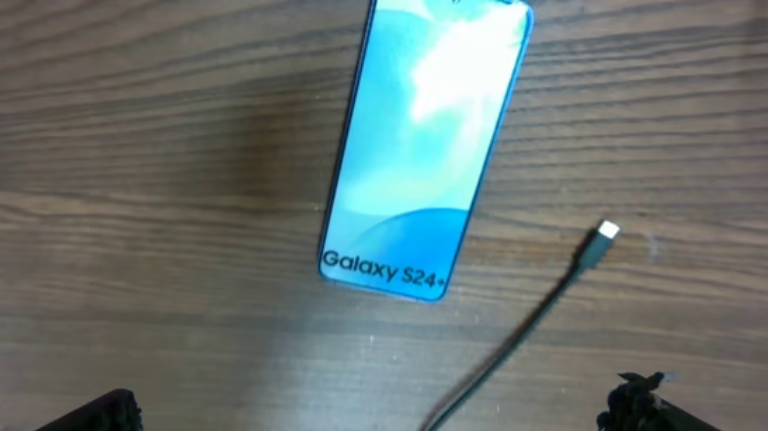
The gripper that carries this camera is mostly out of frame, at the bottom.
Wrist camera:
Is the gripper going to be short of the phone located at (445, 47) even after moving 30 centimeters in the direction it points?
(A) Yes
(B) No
(B) No
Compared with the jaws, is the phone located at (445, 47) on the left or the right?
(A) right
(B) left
(A) right
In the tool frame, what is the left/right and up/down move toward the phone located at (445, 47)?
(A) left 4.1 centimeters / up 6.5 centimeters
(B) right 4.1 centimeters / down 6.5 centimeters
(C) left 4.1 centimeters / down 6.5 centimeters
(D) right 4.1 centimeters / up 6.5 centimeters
(D) right 4.1 centimeters / up 6.5 centimeters
